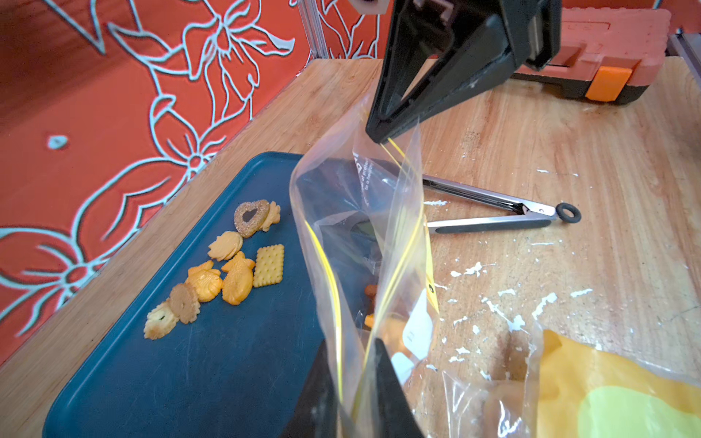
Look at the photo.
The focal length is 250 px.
Prompt: From the camera, how far is the tray at (190, 379) in inches?
Response: about 9.2 in

Prompt: distance camera the spot at pixel (480, 170)
Measure in inches.
Response: about 13.0 in

Prompt: Give the depth of the spot at pixel (112, 176) relative to the camera. Measure in inches.
Response: about 14.7 in

Prompt: The spot at pixel (112, 346) is how far from the camera in inches?
Response: about 10.7 in

Prompt: what depth is the spot at pixel (460, 36) at
Measure in inches.
Response: about 4.6 in

Prompt: Depth to the spot at pixel (571, 105), please. Measure in inches.
Response: about 14.6 in

Prompt: Could you figure out which of the spot at pixel (360, 17) and the spot at pixel (85, 140) is farther away?
Response: the spot at pixel (360, 17)

